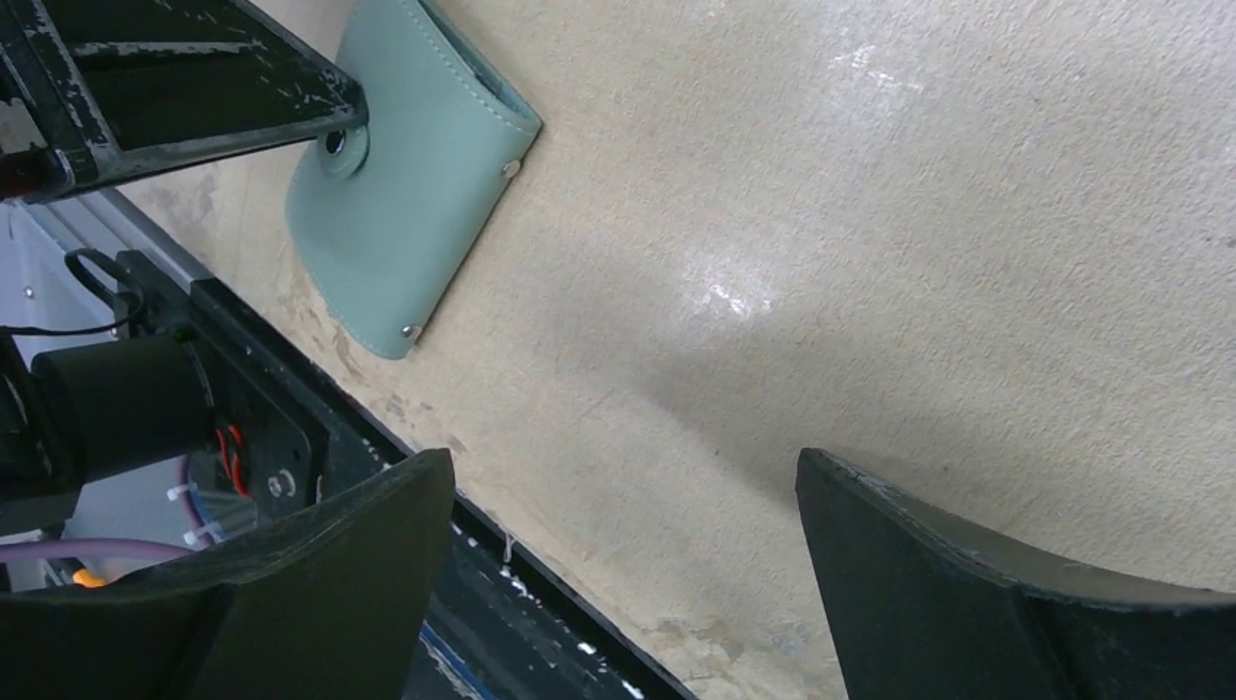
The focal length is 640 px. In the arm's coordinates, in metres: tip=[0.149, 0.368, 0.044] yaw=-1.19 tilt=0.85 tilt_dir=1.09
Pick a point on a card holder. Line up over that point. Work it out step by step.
Card holder: pixel (401, 181)
Going straight down, the gripper lands at: (694, 434)
Gap right in the image ≈ -0.091 m
Gap up in the image ≈ 0.070 m
Image right, in the arm's axes = (cos(yaw), sin(yaw)) = (cos(-1.19), sin(-1.19)) = (0.372, -0.928)
Image up, in the arm's axes = (-sin(yaw), cos(yaw)) = (0.928, 0.372)
Move = gap right · image right + gap up · image up = -0.091 · (0.372, -0.928) + 0.070 · (0.928, 0.372) = (0.031, 0.110) m
Target = tip + move = (0.149, 0.368) + (0.031, 0.110) = (0.180, 0.478) m
Length of the move = √(0.031² + 0.110²) = 0.114 m
Lined up before the move (within 0.02 m)? 0.114 ≥ 0.02, so no
